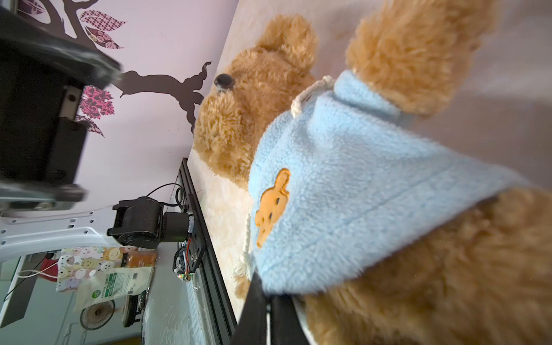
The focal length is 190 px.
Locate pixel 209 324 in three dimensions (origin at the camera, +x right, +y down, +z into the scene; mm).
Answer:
(-94, 245, 313)

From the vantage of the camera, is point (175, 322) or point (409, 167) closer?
point (409, 167)

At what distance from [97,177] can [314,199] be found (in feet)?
2.564

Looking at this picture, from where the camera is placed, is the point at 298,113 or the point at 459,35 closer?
the point at 459,35

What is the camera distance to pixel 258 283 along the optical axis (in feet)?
0.243

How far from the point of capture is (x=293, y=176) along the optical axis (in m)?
0.088

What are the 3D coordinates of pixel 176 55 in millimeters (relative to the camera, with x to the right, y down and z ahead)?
(-278, -309, 592)

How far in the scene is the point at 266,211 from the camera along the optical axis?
9.7 cm

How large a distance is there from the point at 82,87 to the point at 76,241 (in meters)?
0.351

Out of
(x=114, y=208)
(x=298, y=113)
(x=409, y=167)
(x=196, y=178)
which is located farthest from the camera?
(x=196, y=178)

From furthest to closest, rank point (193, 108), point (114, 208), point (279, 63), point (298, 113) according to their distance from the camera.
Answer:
point (193, 108)
point (114, 208)
point (279, 63)
point (298, 113)

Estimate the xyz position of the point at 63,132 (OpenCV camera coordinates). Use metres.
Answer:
(-0.142, -0.020, 0.134)

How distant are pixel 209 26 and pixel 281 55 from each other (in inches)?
22.78

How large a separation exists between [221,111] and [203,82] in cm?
59.8

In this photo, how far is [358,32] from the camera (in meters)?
0.088

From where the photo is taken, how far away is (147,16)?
1.734 ft

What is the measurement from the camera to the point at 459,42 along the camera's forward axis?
70 mm

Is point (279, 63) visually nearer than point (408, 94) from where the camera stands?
No

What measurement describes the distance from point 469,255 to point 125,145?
30.21 inches

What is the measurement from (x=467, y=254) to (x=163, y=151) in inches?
29.94

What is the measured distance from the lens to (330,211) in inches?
2.63

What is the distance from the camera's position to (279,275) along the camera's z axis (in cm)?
7.0

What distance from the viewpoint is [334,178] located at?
2.80 inches
